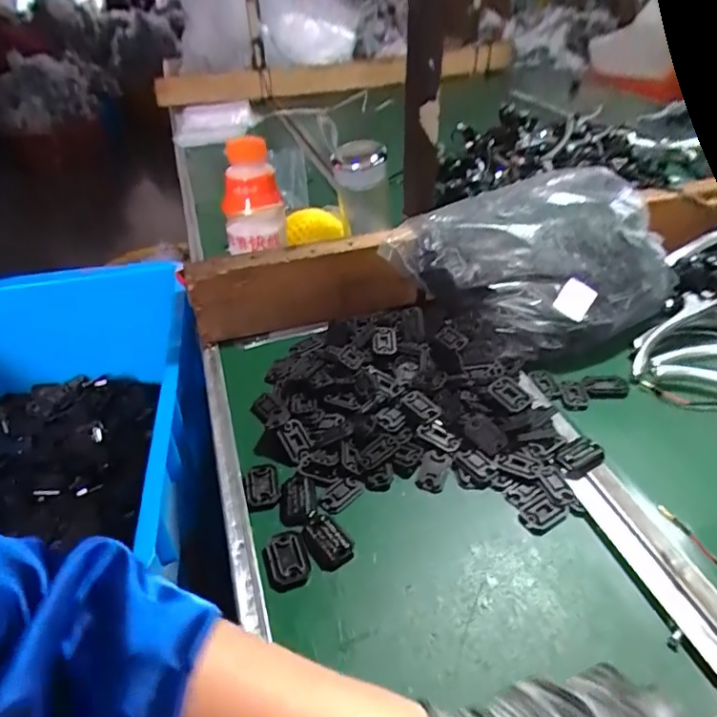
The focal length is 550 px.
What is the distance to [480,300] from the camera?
55.5 cm

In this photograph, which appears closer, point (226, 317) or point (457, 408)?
point (457, 408)

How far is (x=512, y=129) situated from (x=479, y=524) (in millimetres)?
835

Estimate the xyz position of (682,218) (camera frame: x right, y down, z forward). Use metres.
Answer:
(0.415, -0.179, 0.702)

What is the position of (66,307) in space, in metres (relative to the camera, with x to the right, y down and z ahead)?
(-0.435, -0.076, 0.815)

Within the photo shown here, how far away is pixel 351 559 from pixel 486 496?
0.398 ft

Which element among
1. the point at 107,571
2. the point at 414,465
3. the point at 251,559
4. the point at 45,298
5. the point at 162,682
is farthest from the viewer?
the point at 45,298

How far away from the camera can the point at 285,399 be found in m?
0.52

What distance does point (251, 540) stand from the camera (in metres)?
0.41

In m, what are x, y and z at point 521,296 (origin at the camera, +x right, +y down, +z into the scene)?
(0.160, -0.062, 0.541)

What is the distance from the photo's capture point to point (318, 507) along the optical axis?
1.410 ft

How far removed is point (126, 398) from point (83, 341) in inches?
6.01

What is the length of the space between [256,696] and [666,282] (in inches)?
23.20

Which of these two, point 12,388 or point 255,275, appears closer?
point 255,275

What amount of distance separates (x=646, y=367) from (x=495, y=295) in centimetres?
16.6

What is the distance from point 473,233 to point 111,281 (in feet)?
1.72

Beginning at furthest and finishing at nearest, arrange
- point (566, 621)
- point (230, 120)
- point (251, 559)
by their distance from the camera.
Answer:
point (230, 120), point (251, 559), point (566, 621)

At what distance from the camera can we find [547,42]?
2.38 metres

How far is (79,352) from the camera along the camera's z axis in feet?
2.79

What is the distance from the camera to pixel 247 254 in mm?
586

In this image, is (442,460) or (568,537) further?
(442,460)

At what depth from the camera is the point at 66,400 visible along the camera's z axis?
86.6cm

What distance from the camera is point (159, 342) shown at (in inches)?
32.32
